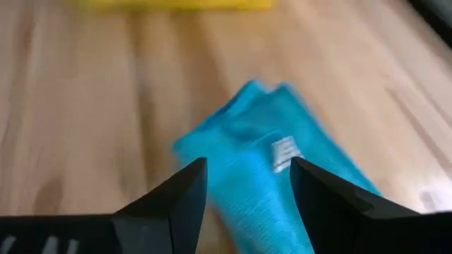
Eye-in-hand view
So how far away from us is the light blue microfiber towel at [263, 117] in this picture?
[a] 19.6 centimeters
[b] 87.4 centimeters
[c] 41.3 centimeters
[a]
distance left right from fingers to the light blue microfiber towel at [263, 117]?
right 1.7 centimeters
